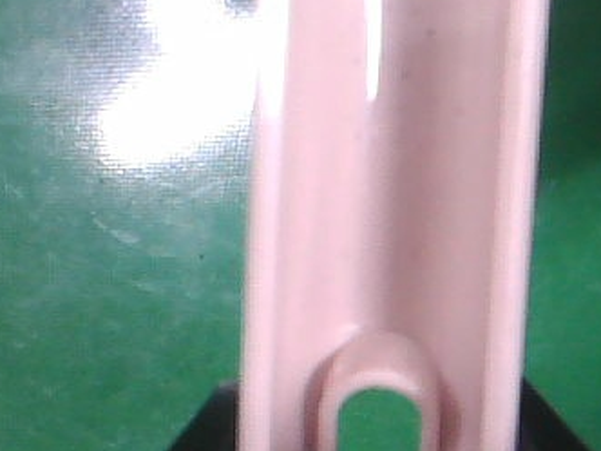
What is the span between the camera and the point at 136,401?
0.228m

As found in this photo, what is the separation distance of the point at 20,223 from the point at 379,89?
0.390 feet

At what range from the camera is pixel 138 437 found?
233mm

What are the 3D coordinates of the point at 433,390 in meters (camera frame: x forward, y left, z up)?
(0.112, -0.017, -0.021)

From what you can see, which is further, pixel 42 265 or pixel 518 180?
pixel 42 265

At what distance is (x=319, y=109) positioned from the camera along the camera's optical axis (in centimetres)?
11.5

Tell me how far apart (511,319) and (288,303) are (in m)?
0.028

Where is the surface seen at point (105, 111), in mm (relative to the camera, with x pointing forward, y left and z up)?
(194, 41, 24)

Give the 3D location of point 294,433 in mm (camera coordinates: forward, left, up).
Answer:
(109, 1, -25)

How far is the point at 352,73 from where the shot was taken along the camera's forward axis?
0.117 meters

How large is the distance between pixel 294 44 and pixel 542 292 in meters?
0.109

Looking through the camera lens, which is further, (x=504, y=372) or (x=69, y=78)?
(x=69, y=78)

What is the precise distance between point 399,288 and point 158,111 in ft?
0.302

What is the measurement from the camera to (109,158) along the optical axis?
19.8 cm

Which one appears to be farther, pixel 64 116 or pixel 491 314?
pixel 64 116

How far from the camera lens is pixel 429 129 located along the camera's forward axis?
11.6 centimetres

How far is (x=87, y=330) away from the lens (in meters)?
0.220

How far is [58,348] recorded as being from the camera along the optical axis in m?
0.224

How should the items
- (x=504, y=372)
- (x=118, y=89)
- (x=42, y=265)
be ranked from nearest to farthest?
1. (x=504, y=372)
2. (x=118, y=89)
3. (x=42, y=265)

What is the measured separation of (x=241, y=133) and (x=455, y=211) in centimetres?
8.6

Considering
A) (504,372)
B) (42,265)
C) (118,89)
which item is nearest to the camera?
(504,372)

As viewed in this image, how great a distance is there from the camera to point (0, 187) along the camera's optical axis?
0.206 m

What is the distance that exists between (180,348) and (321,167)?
0.113 meters
